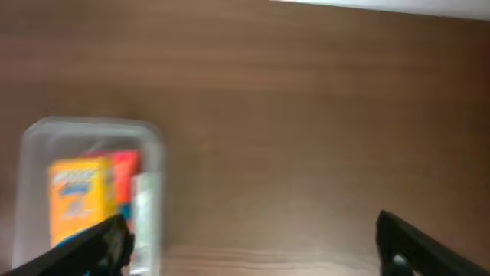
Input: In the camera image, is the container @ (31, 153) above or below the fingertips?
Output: Above
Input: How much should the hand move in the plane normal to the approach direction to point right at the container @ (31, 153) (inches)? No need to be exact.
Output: Left 9 in; down 2 in
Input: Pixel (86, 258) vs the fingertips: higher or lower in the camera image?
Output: Lower
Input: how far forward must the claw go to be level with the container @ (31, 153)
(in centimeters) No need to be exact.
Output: 17 cm
